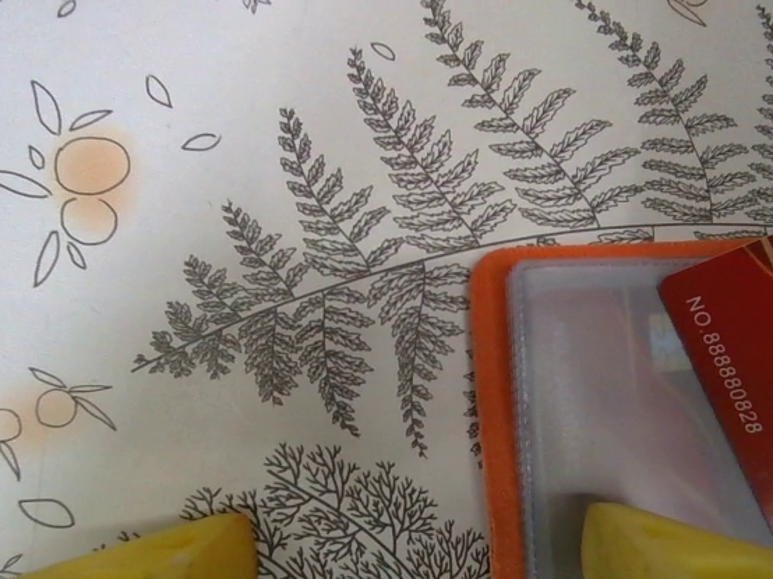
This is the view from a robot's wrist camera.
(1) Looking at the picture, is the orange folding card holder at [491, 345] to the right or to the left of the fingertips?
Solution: right
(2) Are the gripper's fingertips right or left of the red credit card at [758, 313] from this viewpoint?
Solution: left
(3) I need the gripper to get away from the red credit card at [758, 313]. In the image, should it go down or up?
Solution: down
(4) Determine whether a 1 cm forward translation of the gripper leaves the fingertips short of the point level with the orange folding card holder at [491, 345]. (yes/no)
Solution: yes
